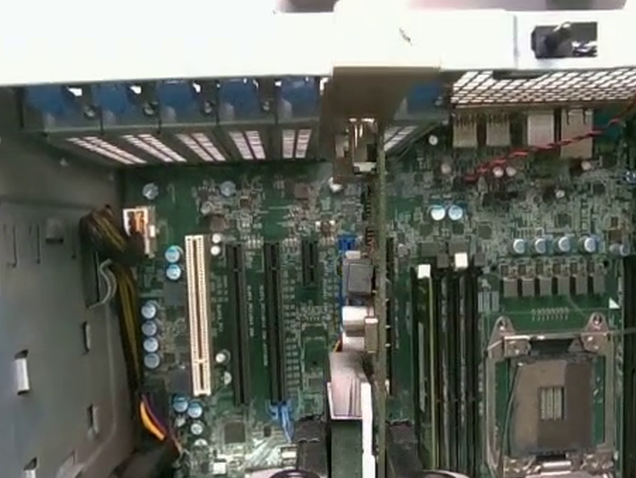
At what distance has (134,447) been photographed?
0.295 metres

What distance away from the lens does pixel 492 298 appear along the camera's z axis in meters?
0.312

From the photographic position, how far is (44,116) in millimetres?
192

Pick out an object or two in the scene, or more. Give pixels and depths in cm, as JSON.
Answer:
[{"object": "motherboard", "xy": [546, 264], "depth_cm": 31.3}]

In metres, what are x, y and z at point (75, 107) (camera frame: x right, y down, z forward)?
(-0.083, -0.045, 0.191)

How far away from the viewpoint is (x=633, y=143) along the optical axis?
31.6cm

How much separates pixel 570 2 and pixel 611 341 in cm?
19.9

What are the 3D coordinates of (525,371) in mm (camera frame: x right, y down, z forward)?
(118, 76, 311)

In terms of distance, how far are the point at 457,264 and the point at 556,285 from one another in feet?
0.207

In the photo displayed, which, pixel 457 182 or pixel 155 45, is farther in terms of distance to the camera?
pixel 457 182

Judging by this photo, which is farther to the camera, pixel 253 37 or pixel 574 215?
pixel 574 215

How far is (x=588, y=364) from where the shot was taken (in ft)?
1.029

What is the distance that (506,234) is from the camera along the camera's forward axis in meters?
0.312

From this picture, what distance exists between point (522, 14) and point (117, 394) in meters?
0.246

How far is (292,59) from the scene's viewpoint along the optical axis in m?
0.155

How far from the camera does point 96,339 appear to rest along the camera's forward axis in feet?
0.845

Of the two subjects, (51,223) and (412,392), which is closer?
(51,223)

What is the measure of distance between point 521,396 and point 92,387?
0.229 meters
